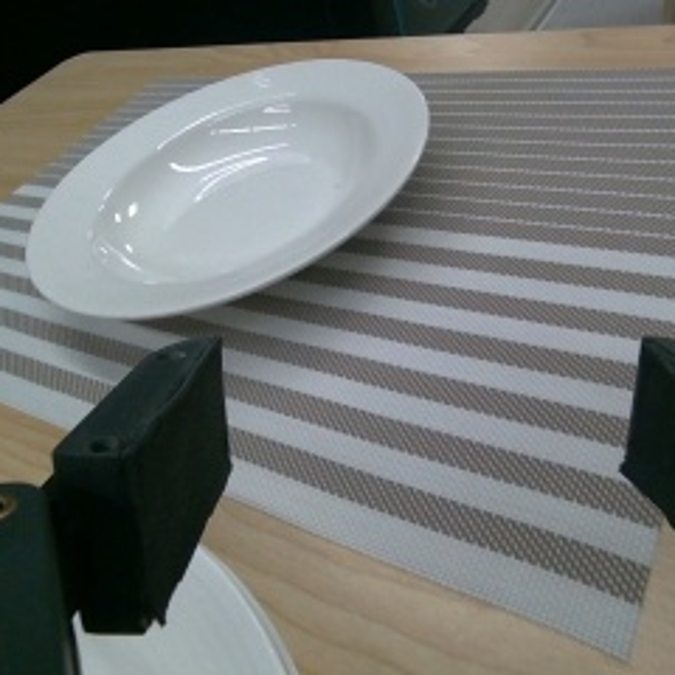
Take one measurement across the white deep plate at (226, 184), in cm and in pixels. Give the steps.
Real span ≈ 20.1 cm
Edges: (35, 286), (420, 93)
Span in the image = √((420 - 35)² + (286 - 93)²) = 431 px
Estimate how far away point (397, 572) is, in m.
0.185
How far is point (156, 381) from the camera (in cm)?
8.3
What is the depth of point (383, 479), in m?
0.206
